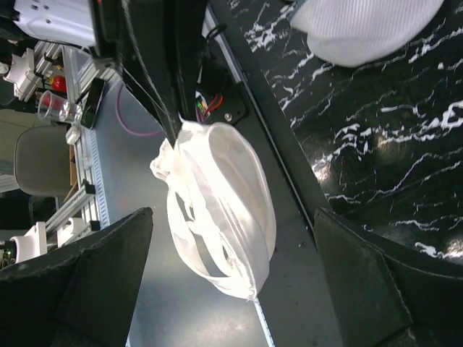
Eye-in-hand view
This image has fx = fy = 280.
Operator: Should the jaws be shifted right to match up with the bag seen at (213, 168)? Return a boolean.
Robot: false
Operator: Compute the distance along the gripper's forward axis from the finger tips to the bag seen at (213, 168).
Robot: approx. 0.029 m
